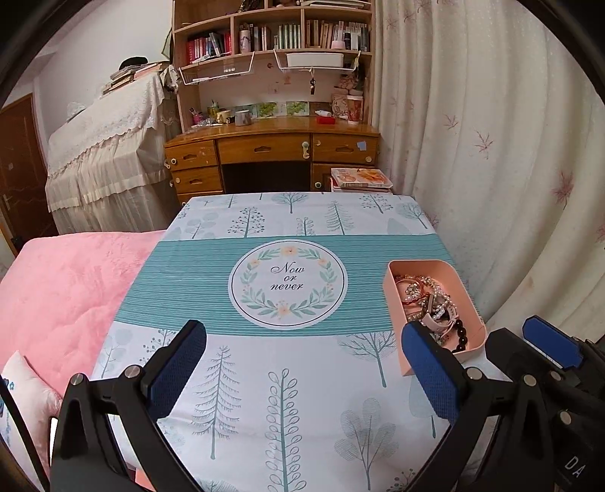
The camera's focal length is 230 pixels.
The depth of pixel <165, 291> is 37.3 cm.
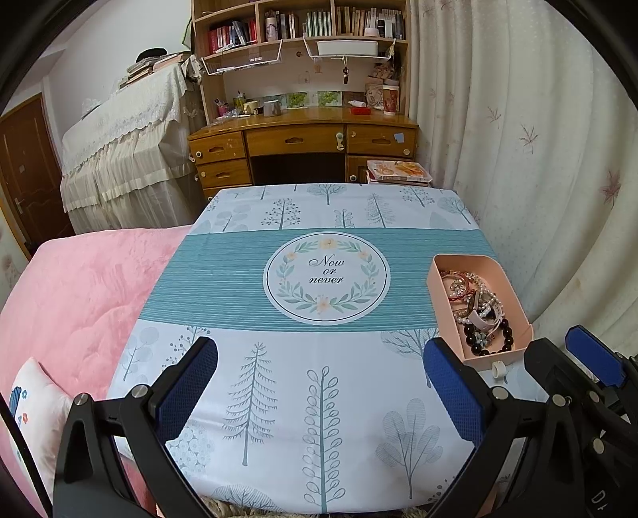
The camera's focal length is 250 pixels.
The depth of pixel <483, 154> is 52.6 cm.
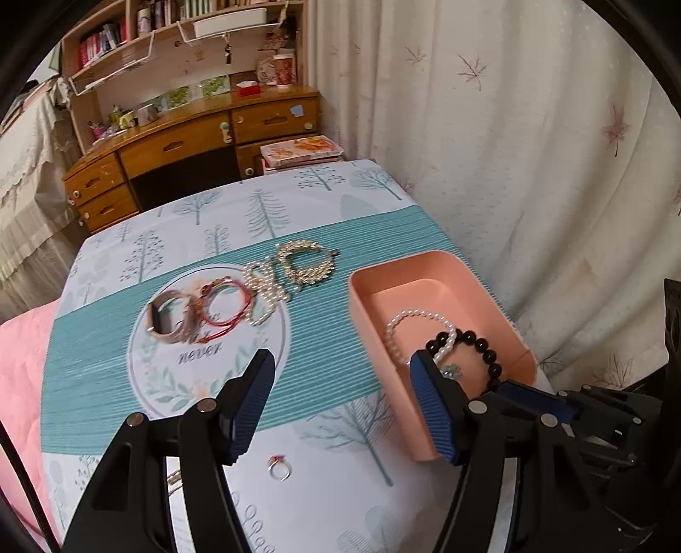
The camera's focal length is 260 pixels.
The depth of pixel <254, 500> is 15.4 cm.
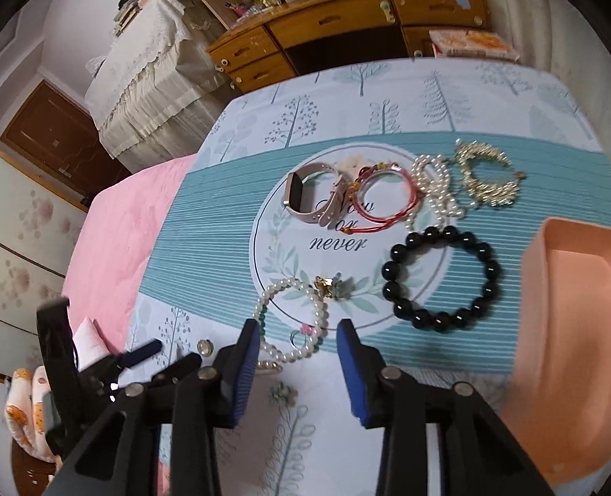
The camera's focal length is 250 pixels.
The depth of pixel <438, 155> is 20.5 cm.
